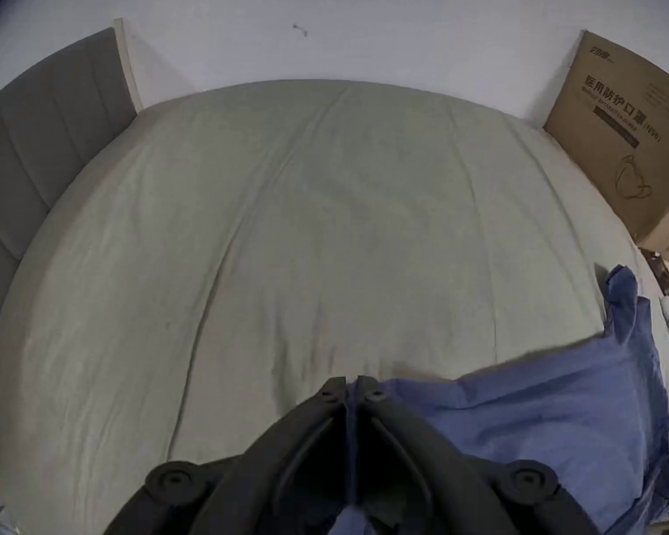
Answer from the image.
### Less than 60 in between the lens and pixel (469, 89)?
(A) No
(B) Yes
(B)

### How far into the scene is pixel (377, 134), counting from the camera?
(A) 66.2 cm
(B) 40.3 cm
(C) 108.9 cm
(B)

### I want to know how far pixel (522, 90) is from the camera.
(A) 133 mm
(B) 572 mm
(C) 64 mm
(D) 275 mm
(B)

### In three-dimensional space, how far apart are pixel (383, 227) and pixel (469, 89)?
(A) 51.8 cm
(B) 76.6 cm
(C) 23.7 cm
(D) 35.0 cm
(B)

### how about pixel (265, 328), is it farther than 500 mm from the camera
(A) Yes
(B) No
(B)

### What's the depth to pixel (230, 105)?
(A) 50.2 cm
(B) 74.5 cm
(A)

